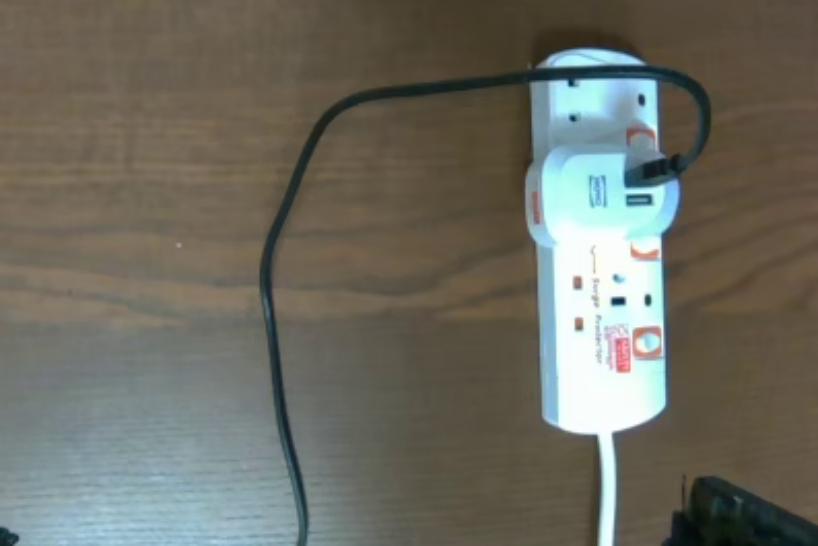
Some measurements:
Question: Determine the physical width of the white adapter located at (598, 221). Reply in plain English.
Answer: The white adapter located at (598, 221) is roughly 6.6 centimeters across.

Question: How long is the white adapter located at (598, 221) please? Reply in plain English.
Answer: A ruler laid along the white adapter located at (598, 221) would read about 18.9 centimeters.

